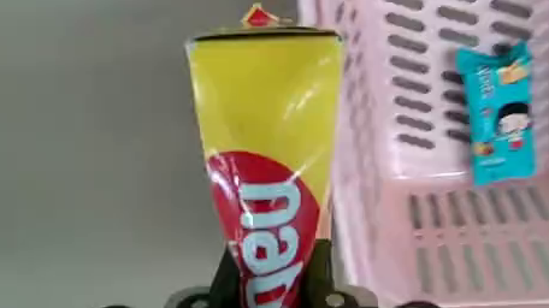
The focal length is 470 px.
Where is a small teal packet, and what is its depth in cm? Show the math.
Position in the image: (496, 81)
Edge pixels: (470, 117), (529, 108)
Apparent size = sqrt((529 - 470)^2 + (117 - 108)^2) = 60 px
Real size ≈ 4.5 cm
Distance from the camera = focal length * real size / apparent size = 470 * 4.5 / 60 = 35.2 cm
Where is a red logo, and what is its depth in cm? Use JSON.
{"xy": [266, 207], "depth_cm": 11.1}
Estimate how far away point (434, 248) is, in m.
0.356
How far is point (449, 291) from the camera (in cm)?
32.1
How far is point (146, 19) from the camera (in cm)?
40.4
